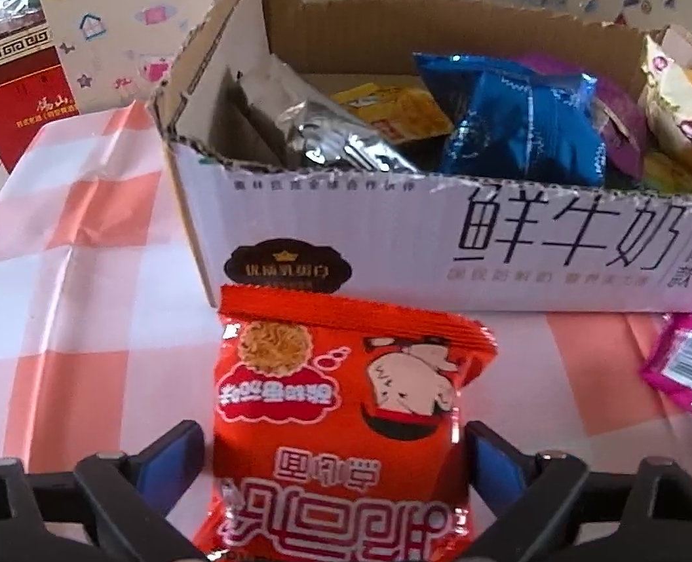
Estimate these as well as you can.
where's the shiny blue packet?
inside the open cardboard box

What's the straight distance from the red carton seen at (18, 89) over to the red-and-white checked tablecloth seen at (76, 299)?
41.8 cm.

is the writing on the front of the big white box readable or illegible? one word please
readable

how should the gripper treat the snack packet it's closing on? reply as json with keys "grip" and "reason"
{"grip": "gentle, from both sides", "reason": "the thin wrapper could burst and the contents could get crushed"}

